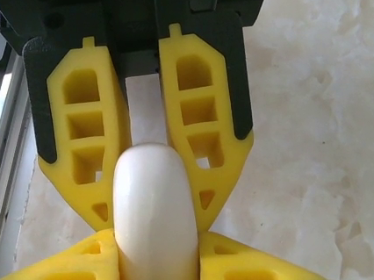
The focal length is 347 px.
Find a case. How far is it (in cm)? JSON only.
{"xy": [151, 232], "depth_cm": 7.8}
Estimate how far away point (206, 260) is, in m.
0.075
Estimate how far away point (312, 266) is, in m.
0.263
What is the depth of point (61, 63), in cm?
10.3
